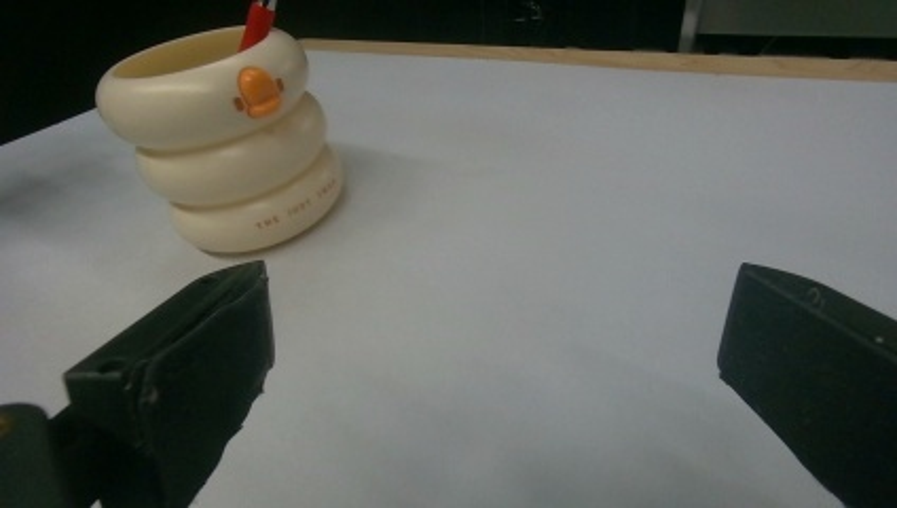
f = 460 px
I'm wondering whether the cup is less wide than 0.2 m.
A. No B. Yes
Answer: B
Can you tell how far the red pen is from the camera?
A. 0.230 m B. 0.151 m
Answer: A
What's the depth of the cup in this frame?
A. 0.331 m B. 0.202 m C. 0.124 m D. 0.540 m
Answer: B
